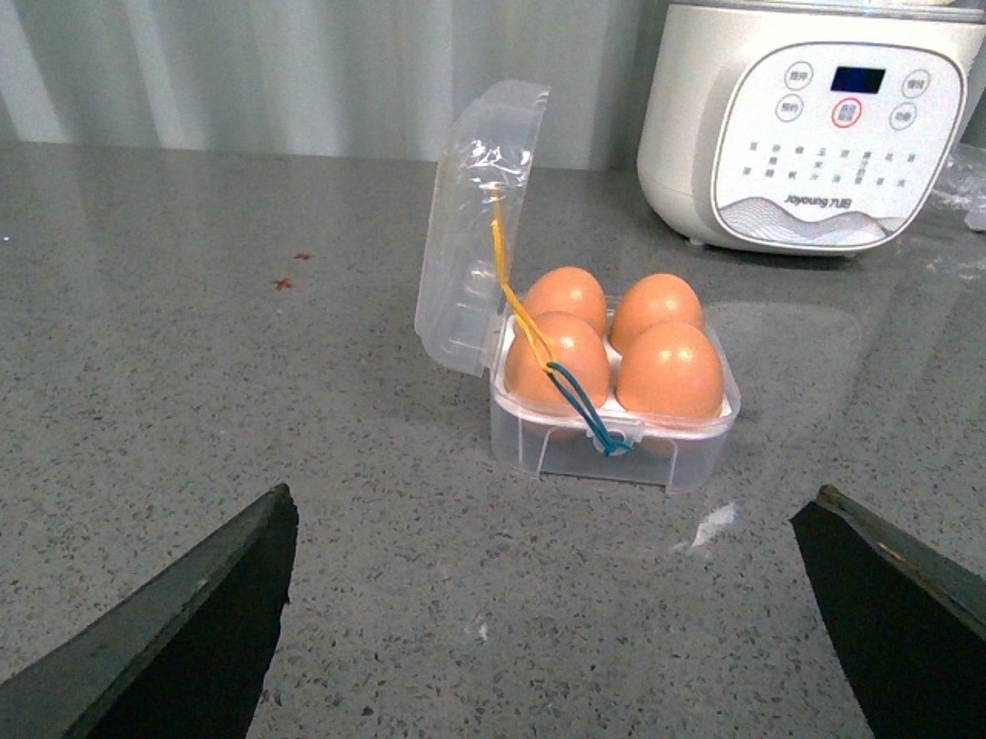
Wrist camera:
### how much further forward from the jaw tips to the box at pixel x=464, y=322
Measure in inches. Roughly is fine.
5 inches

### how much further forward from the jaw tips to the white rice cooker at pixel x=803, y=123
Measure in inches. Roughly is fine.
14 inches

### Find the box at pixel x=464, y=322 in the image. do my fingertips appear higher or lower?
lower

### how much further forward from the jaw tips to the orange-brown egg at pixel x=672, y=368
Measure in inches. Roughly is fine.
5 inches

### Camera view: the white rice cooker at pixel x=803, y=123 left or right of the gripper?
right

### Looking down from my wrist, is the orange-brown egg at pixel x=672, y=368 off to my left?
no

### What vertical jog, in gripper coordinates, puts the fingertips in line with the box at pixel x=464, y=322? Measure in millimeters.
29 millimeters down

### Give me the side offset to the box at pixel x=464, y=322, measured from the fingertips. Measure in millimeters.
19 millimeters to the left

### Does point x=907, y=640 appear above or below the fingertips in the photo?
below

